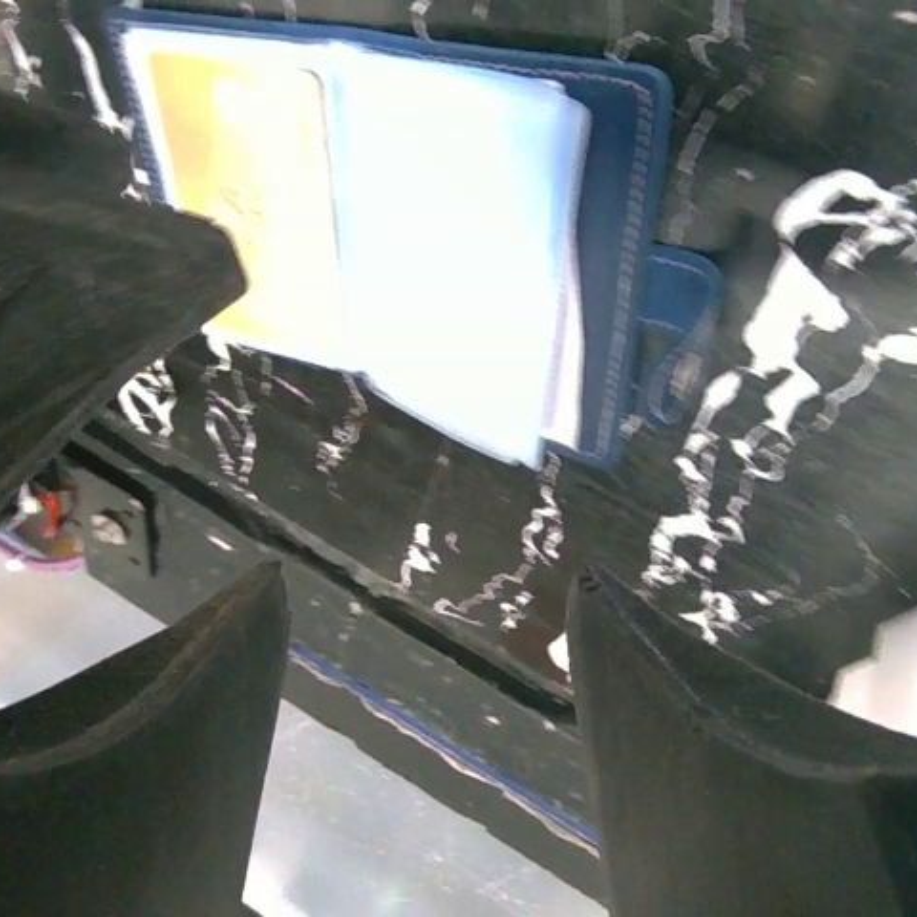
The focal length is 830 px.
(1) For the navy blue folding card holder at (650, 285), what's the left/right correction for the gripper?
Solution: Right 5.5 cm
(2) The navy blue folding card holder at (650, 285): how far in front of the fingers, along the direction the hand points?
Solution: 7.9 cm
